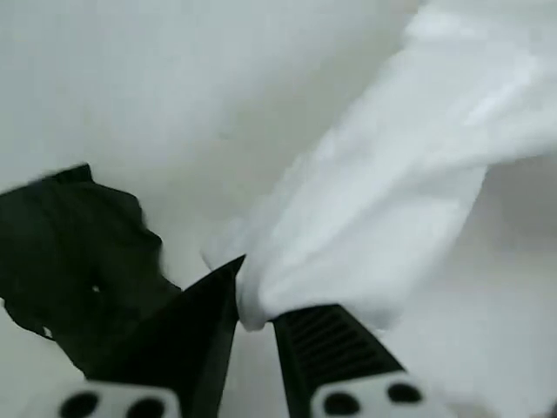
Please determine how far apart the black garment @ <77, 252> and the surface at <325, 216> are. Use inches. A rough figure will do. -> 9
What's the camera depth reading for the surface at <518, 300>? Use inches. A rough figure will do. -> 10
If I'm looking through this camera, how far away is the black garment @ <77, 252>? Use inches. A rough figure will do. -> 11
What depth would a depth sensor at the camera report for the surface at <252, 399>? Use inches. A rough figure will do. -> 12
